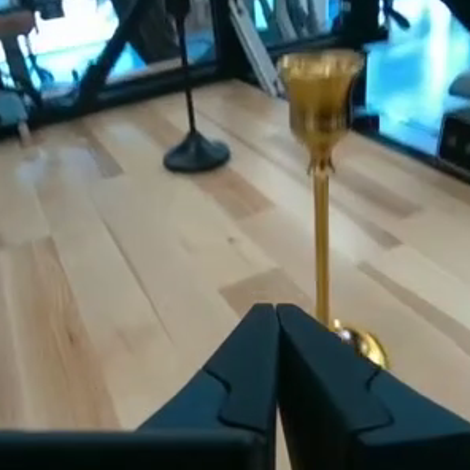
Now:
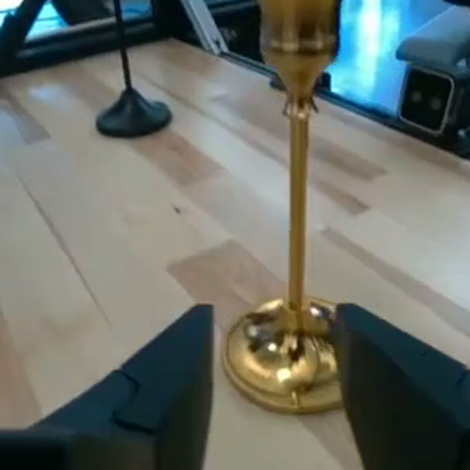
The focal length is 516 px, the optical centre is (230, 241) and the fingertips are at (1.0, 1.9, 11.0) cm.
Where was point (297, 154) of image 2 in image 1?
[319, 204]
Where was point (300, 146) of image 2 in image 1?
[321, 199]
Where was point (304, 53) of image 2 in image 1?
[322, 130]
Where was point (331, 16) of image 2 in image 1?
[342, 105]
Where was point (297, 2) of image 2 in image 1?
[317, 95]
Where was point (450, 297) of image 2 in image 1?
[468, 326]
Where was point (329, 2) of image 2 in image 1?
[340, 95]
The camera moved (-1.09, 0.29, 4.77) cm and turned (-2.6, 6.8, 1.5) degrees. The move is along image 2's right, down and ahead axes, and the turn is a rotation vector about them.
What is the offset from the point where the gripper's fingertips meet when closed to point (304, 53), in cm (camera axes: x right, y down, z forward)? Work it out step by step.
In image 1: (322, 130)
Lens distortion: small
Without the rotation = (322, 130) rotated by (2.6, -6.8, -1.5) degrees = (257, 105)
Disparity in y = 105 − 53 = 52 px
Pixels from centre = 105 − 241 = -136 px
Depth = (focal length × move down − pixels from centre × move ahead) ÷ disparity = (516 × 0.29 − (-136) × 4.77) ÷ 52 = (149.64 − (-648.72)) ÷ 52 = 798.36 ÷ 52 = 15.4 cm
Right of the camera = (x − centre x) × depth ÷ focal length = (304 − 230) × 15.4 ÷ 516 = 2.2 cm
Down from the camera = (y − centre y) × depth ÷ focal length = (53 − 241) × 15.4 ÷ 516 = -5.6 cm
Offset = (right, down, depth) − fingertips = (2.2, -5.6, 15.4) − (1.0, 1.9, 11.0) = (1.2, -7.5, 4.4) cm
If I closed now, would that point be between the fingertips? no
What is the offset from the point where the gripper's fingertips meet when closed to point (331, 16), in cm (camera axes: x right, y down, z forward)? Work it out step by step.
In image 1: (342, 105)
Lens distortion: small
Without the rotation = (342, 105) rotated by (2.6, -6.8, -1.5) degrees = (276, 80)
Disparity in y = 80 − 16 = 64 px
Pixels from centre = 80 − 241 = -161 px
Depth = (focal length × move down − pixels from centre × move ahead) ÷ disparity = (516 × 0.29 − (-161) × 4.77) ÷ 64 = (149.64 − (-767.97)) ÷ 64 = 917.61 ÷ 64 = 14.3 cm
Right of the camera = (x − centre x) × depth ÷ focal length = (331 − 230) × 14.3 ÷ 516 = 2.8 cm
Down from the camera = (y − centre y) × depth ÷ focal length = (16 − 241) × 14.3 ÷ 516 = -6.2 cm
Offset = (right, down, depth) − fingertips = (2.8, -6.2, 14.3) − (1.0, 1.9, 11.0) = (1.8, -8.1, 3.3) cm
If I closed now, would that point be between the fingertips? no
